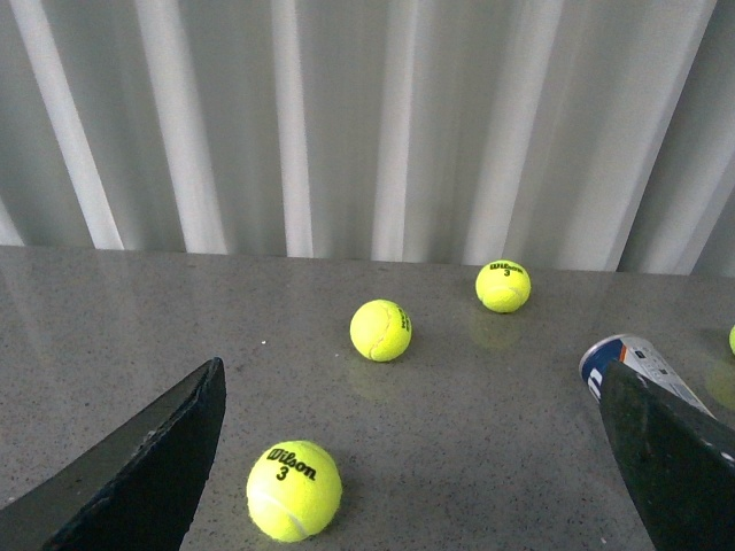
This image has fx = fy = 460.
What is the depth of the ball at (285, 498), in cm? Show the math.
Physical span ≈ 6.7 cm
Edge pixels: (258, 526), (329, 455)
Apparent span = √((329 - 258)² + (526 - 455)²) = 100 px
Depth = focal length × physical span / apparent span = 460 × 6.7 / 100 = 30.8 cm
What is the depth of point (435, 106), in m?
0.581
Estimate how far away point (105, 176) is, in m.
0.635
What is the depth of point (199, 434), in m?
0.086
